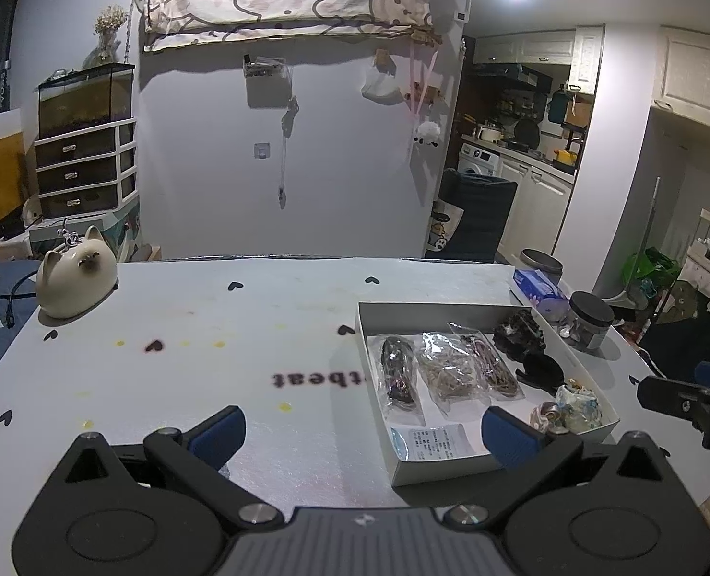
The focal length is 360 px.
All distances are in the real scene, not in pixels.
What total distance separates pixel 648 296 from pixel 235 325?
2029mm

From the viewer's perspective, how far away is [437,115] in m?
1.202

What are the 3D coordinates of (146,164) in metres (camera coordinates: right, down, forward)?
(-0.763, -0.474, 1.099)

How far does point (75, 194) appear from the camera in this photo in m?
0.866

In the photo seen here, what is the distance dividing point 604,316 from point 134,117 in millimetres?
1479

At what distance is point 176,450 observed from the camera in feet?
0.254

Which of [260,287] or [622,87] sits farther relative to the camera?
[622,87]

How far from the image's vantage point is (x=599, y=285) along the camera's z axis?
5.541ft

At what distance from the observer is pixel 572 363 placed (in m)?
0.468

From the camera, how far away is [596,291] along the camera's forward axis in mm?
1711

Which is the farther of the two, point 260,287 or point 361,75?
point 361,75

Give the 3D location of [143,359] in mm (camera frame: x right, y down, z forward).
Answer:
(-301, 93, 436)

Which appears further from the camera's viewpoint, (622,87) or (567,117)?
(567,117)

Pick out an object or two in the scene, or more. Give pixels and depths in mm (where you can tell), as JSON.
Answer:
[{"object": "cat-shaped ceramic pot", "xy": [74, 281], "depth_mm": 470}, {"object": "pale patterned scrunchie", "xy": [578, 408], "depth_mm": 372}, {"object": "flat packet", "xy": [429, 441], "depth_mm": 367}, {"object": "shallow white box", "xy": [364, 334]}]

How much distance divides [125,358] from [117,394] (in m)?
0.070

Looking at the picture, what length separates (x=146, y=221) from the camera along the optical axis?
3.952 ft

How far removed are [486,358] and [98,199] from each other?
1169mm

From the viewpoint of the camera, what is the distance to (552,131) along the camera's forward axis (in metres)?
2.511
